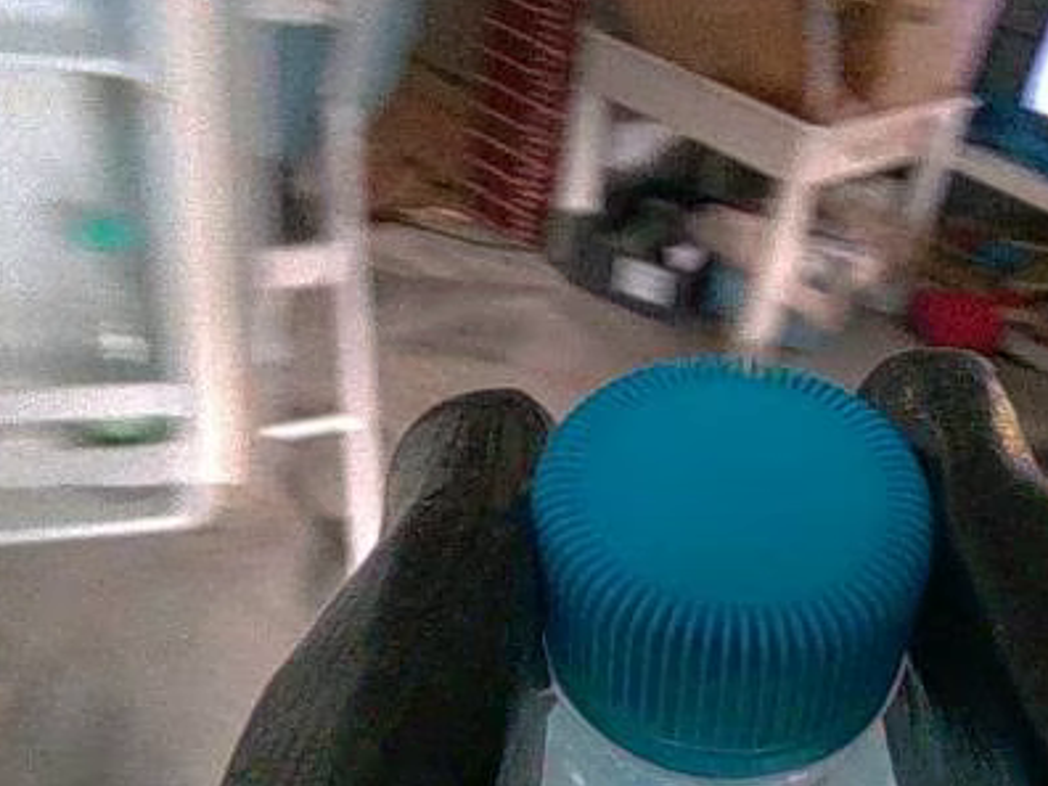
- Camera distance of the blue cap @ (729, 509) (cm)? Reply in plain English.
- In camera coordinates, the blue cap @ (729, 509) has a depth of 8 centimeters.
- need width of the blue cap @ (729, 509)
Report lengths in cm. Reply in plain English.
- The real-world width of the blue cap @ (729, 509) is close to 3 centimeters.
